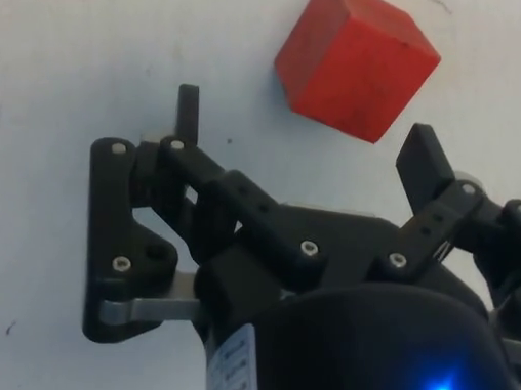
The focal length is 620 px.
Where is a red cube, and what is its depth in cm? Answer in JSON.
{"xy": [354, 60], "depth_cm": 26.4}
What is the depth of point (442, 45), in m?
0.32
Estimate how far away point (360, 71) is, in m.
0.27
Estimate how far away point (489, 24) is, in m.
0.32
